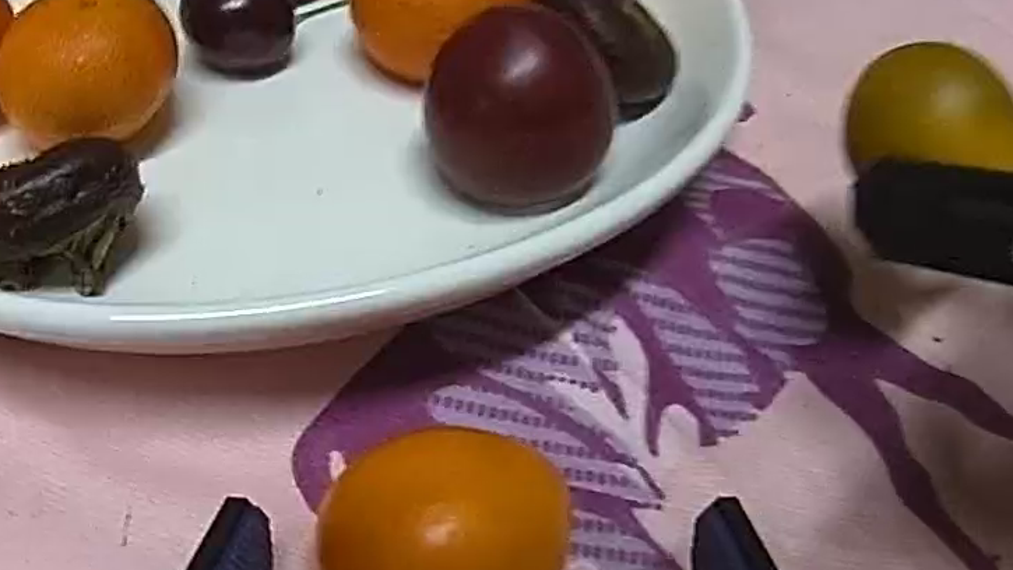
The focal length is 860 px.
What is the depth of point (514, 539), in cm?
11.4
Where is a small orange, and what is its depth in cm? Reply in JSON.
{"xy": [447, 528], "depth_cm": 11.2}
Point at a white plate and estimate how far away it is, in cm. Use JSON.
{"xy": [299, 213], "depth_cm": 17.7}
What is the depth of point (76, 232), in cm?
14.0
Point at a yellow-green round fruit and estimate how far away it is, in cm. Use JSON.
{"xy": [928, 99], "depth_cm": 13.5}
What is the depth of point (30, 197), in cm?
13.5
